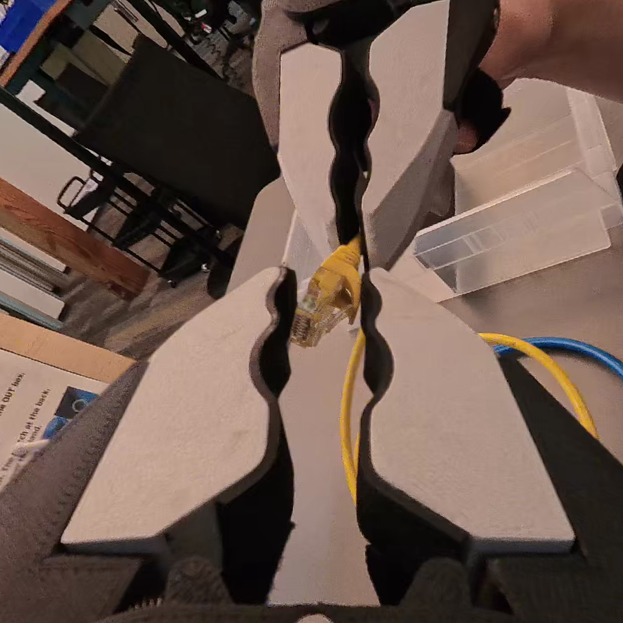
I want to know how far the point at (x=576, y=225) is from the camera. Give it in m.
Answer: ~0.354 meters
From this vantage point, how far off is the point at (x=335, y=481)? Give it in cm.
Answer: ~43.8 centimeters
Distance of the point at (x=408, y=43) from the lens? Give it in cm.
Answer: ~15.7 centimeters
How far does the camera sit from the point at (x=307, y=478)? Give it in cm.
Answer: ~46.1 centimeters
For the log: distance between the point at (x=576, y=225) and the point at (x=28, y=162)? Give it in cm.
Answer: ~548.8 centimeters
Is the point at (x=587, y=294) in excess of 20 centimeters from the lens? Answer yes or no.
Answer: yes
